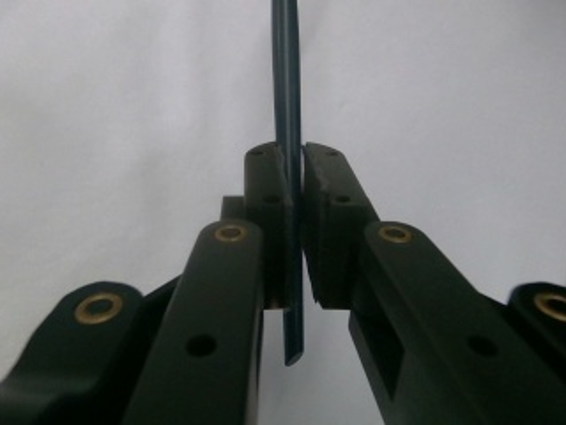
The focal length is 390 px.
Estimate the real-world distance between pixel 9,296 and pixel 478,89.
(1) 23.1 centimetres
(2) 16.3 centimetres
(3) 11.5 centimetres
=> (1) 23.1 centimetres
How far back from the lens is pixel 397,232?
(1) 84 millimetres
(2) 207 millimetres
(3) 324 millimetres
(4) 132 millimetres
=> (1) 84 millimetres
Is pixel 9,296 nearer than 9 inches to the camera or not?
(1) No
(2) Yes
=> (2) Yes
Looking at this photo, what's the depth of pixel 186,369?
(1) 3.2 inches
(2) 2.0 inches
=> (2) 2.0 inches
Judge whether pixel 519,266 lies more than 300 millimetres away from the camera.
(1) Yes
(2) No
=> (2) No
